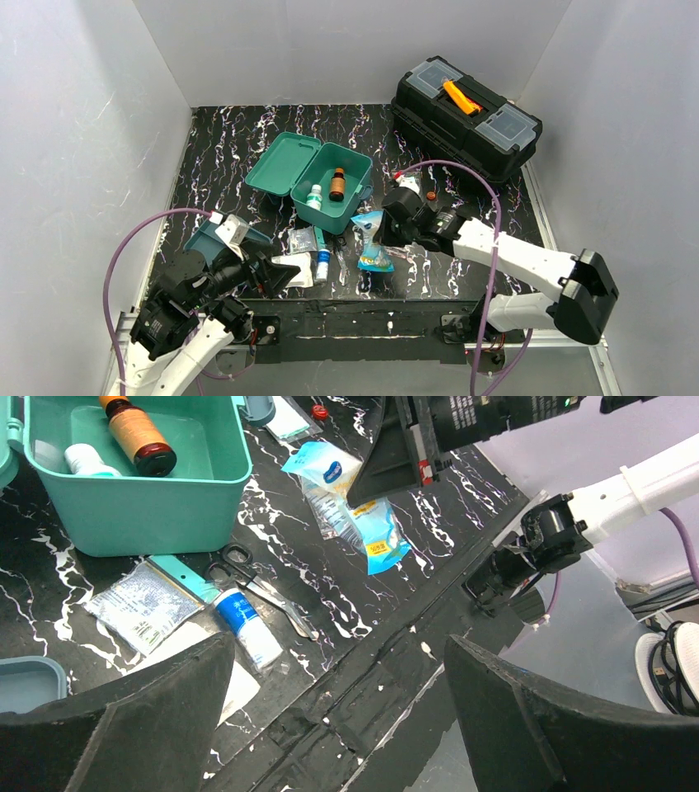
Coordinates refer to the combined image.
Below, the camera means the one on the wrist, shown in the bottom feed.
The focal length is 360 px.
**Question:** Sideways distance, fingertips to the blue-labelled white tube at column 248, row 628?
1) right 9.2 centimetres 2) left 9.2 centimetres
**Answer:** 2

